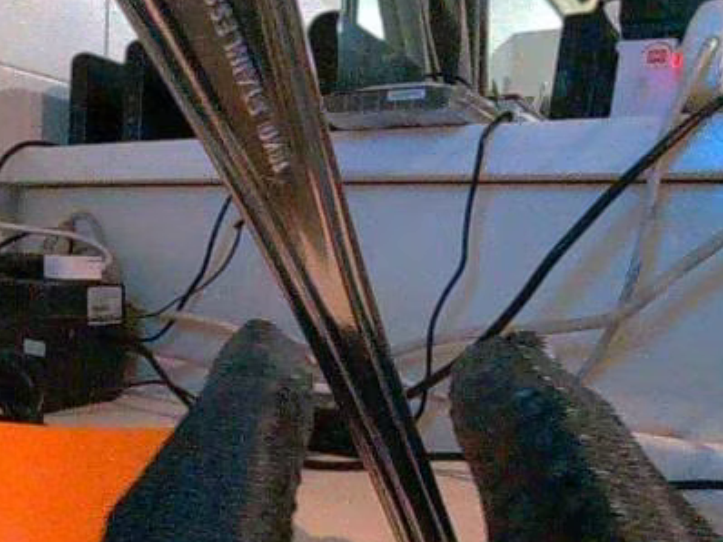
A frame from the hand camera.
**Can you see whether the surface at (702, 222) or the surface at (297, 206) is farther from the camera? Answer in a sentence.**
The surface at (702, 222) is the farther one.

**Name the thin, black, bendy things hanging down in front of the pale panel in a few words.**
Black cables

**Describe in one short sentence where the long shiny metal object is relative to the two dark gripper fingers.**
The long shiny metal object is between the two dark gripper fingers.

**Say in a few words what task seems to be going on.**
Gripping a metal utensil

